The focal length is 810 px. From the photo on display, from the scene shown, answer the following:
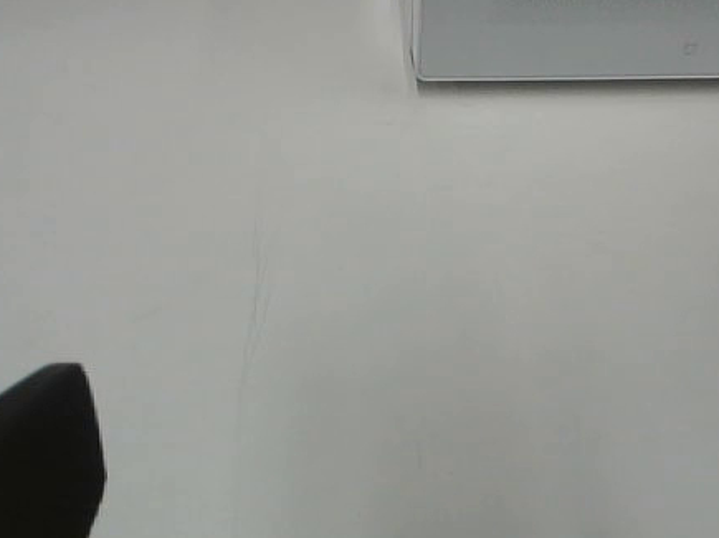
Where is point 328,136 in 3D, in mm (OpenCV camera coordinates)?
(-20, -85, 521)

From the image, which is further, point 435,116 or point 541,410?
point 435,116

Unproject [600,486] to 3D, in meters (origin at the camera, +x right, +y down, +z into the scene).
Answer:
(0.111, 0.100, 0.377)

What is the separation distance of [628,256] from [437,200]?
4.57 inches

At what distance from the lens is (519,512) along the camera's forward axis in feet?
1.218

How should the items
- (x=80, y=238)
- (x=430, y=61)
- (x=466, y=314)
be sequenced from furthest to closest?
(x=430, y=61) > (x=80, y=238) > (x=466, y=314)

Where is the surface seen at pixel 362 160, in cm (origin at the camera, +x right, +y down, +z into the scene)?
(0.2, -6.8, 50.7)

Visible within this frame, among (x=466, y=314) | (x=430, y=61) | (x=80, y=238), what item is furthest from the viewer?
(x=430, y=61)

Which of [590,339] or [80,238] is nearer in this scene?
[590,339]

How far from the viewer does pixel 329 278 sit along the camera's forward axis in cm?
45.3

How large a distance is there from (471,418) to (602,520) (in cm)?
7.4

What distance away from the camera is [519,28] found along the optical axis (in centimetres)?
49.9

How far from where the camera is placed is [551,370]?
414 millimetres

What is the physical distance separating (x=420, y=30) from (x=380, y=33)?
8.9 centimetres

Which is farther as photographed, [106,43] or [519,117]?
[106,43]

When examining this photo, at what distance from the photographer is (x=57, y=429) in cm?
11.3

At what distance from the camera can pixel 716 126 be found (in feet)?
1.698

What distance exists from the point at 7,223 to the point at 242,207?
130 millimetres

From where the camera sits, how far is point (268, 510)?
1.236 ft

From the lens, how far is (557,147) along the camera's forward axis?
51.0cm

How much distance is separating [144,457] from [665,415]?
0.248 metres

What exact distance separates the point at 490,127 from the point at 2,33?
1.149 ft

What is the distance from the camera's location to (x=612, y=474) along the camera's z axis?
38.0 centimetres
